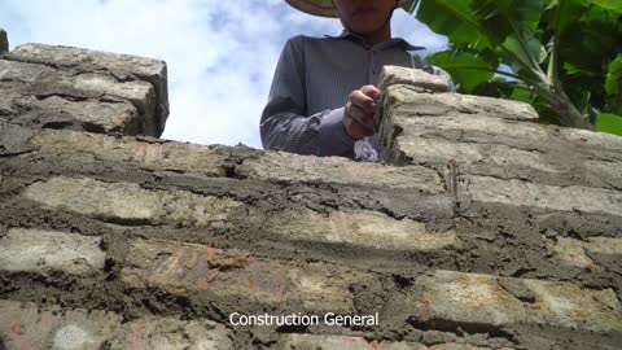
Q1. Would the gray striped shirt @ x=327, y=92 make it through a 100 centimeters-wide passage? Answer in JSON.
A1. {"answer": true}

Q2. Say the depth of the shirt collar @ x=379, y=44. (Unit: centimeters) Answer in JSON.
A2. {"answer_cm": 262.9}

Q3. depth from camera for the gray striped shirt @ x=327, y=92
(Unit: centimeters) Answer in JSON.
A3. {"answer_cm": 250.7}

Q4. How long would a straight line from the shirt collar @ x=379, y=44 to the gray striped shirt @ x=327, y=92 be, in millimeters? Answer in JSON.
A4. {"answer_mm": 248}

